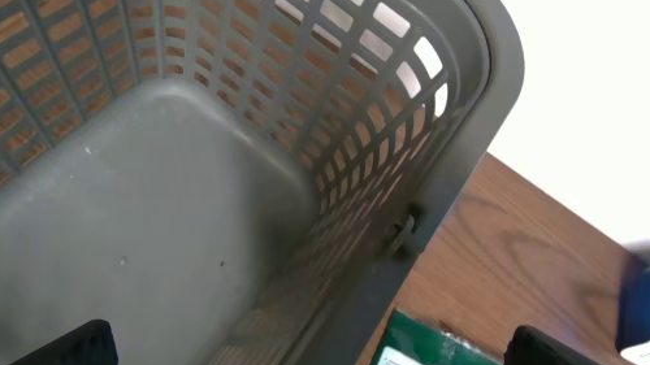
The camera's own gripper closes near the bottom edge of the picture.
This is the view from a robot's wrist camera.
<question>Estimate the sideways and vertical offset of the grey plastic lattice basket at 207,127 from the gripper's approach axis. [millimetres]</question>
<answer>Left by 116 millimeters and down by 61 millimeters.</answer>
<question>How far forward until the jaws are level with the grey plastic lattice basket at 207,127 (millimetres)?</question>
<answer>379 millimeters.</answer>
